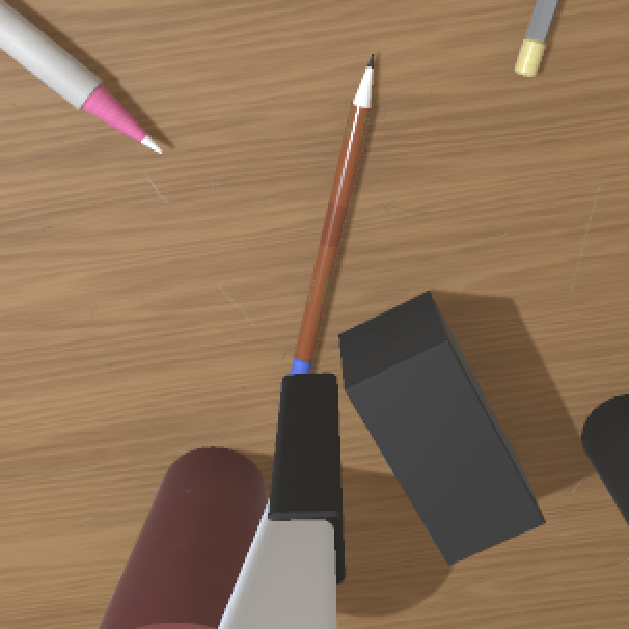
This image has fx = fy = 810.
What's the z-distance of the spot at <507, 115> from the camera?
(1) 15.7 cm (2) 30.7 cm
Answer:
(2)
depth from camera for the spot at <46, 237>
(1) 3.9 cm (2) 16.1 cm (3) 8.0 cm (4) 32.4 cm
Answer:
(4)
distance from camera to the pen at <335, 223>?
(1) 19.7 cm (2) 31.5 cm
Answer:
(2)
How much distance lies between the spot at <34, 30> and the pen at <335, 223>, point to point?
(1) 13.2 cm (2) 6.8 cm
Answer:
(1)
